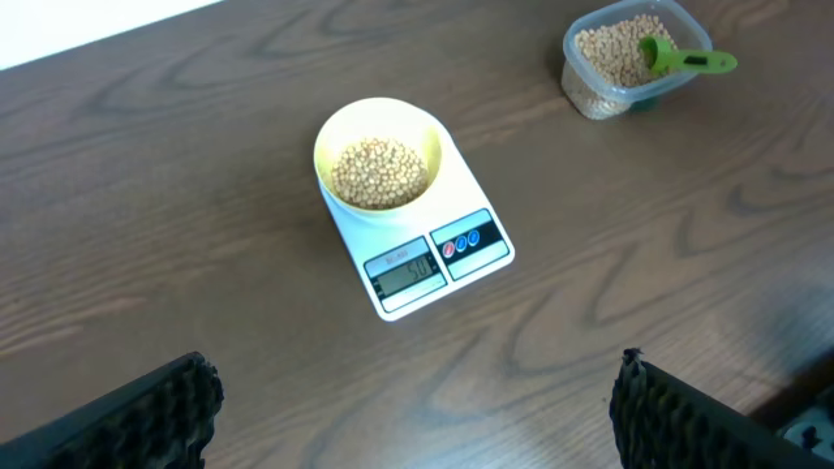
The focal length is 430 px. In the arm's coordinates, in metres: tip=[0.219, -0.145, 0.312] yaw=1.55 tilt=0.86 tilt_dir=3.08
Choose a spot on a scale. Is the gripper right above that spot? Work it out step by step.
Scale: pixel (430, 245)
Spot straight below the gripper: (400, 405)
Offset right in the picture ≈ 0.026 m
Offset up in the picture ≈ 0.149 m
Picture right, in the arm's axes = (cos(yaw), sin(yaw)) = (cos(1.55), sin(1.55)) = (0.021, 1.000)
Picture up, in the arm's axes = (-sin(yaw), cos(yaw)) = (-1.000, 0.021)
Move = offset right · picture right + offset up · picture up = 0.026 · (0.021, 1.000) + 0.149 · (-1.000, 0.021) = (-0.148, 0.029) m
New position = tip + move = (0.219, -0.145) + (-0.148, 0.029) = (0.071, -0.116) m
Length of the move = √((-0.148)² + 0.029²) = 0.151 m
Lined up (within 0.02 m)? 0.151 ≥ 0.02, so no
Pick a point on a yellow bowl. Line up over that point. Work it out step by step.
Yellow bowl: pixel (378, 117)
Spot straight below the gripper: (400, 405)
Offset right in the picture ≈ -0.028 m
Offset up in the picture ≈ 0.260 m
Picture right, in the arm's axes = (cos(yaw), sin(yaw)) = (cos(1.55), sin(1.55)) = (0.021, 1.000)
Picture up, in the arm's axes = (-sin(yaw), cos(yaw)) = (-1.000, 0.021)
Move = offset right · picture right + offset up · picture up = -0.028 · (0.021, 1.000) + 0.260 · (-1.000, 0.021) = (-0.261, -0.023) m
New position = tip + move = (0.219, -0.145) + (-0.261, -0.023) = (-0.042, -0.168) m
Length of the move = √((-0.261)² + (-0.023)²) = 0.262 m
Already lined up (within 0.02 m)? 0.262 ≥ 0.02, so no
